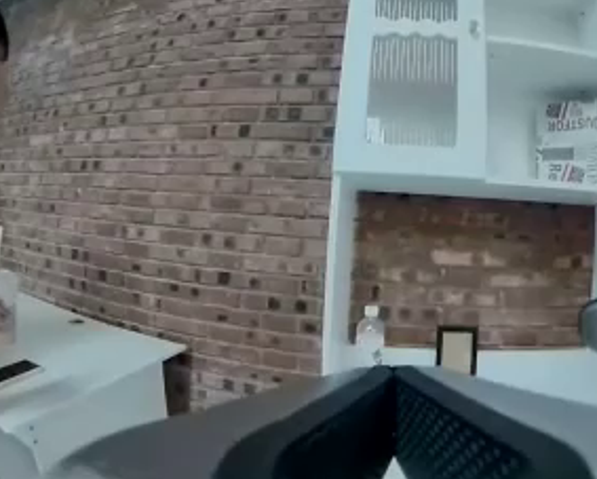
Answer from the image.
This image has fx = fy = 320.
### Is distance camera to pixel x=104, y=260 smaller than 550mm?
Nope

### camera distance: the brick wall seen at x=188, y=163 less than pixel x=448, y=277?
Nope

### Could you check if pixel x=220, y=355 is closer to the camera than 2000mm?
Yep

